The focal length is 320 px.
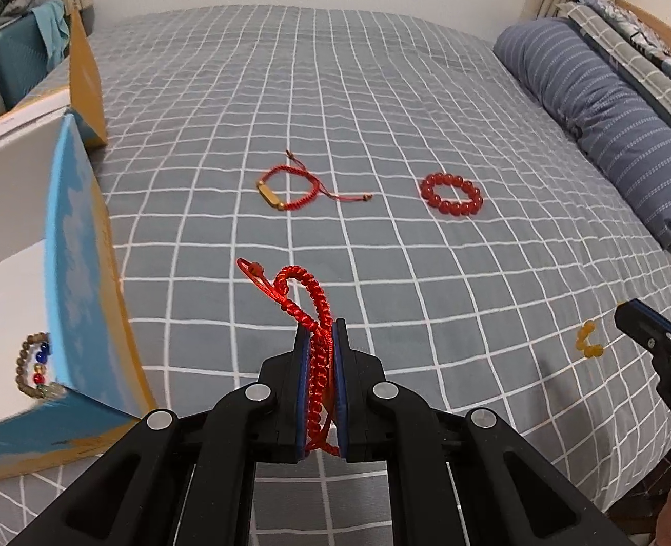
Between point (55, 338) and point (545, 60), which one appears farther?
point (545, 60)

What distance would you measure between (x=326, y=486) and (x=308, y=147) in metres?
0.348

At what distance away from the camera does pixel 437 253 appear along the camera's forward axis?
0.919 feet

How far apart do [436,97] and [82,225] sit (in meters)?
0.645

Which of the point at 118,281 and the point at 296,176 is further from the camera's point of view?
the point at 296,176

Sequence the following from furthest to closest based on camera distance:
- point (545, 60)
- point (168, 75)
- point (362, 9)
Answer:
point (362, 9) → point (545, 60) → point (168, 75)

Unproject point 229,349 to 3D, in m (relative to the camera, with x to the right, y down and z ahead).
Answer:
(-0.073, 0.053, 0.205)

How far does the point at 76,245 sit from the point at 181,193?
163 mm

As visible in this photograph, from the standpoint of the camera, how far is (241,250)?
0.253 metres

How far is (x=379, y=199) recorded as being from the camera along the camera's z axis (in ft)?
1.041

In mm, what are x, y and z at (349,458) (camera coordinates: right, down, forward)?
(4, 44, 66)

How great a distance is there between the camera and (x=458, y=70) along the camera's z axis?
0.714m

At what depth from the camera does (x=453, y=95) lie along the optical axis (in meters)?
0.586

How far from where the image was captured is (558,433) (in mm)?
191

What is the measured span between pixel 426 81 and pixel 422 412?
0.739 meters

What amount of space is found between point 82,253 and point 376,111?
46.6 cm

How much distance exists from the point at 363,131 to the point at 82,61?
375mm

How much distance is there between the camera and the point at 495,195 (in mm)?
360

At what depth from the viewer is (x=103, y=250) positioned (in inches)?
7.74

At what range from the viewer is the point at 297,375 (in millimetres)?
85

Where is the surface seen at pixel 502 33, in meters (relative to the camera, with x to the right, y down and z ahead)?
(0.588, -0.800, 0.731)

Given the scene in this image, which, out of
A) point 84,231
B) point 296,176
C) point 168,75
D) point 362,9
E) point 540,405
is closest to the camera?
point 84,231

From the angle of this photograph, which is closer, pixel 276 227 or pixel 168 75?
pixel 276 227
